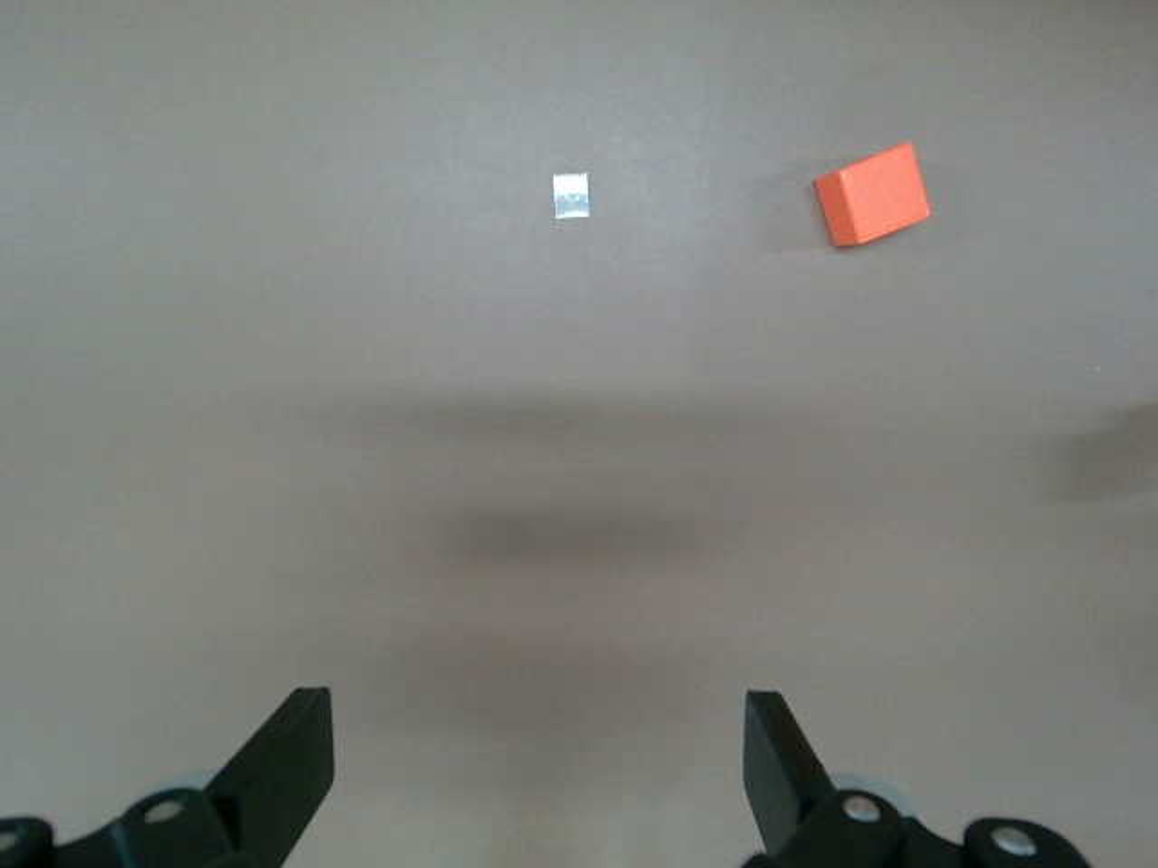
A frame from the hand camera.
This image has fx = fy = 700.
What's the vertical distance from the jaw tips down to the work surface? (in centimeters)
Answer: 37.3
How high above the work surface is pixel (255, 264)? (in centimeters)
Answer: 0.0
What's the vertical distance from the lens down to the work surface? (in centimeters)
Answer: 51.9
